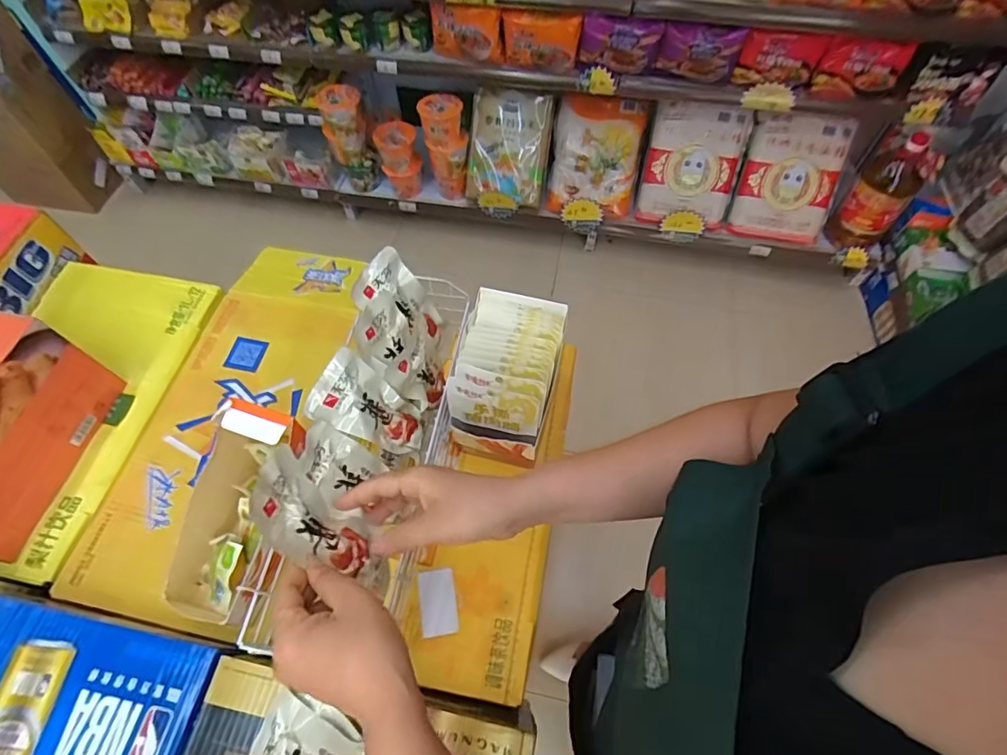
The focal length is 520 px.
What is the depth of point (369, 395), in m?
0.517
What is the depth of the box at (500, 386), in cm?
54.1
